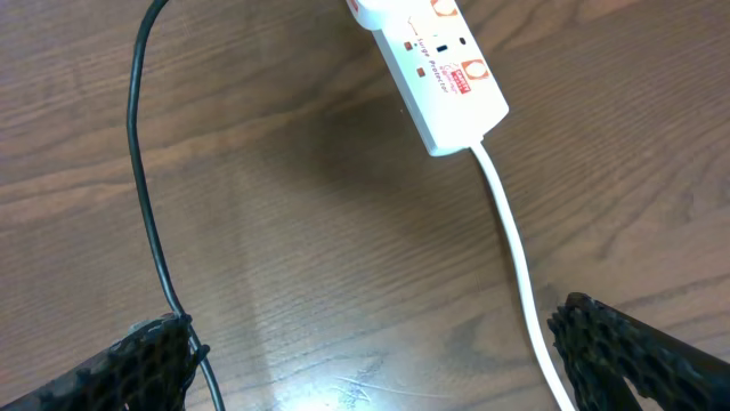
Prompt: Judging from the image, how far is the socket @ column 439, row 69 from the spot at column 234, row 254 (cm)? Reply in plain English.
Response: The actual distance between the socket @ column 439, row 69 and the spot at column 234, row 254 is close to 19.8 cm.

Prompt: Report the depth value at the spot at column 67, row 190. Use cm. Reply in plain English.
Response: Relative to the camera, the spot at column 67, row 190 sits at a depth of 26.8 cm.

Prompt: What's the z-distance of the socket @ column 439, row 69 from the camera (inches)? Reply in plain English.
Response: The estimated depth of the socket @ column 439, row 69 from the camera is 10.4 in.

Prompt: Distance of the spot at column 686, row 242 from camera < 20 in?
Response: yes

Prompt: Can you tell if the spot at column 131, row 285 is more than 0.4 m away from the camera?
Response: no

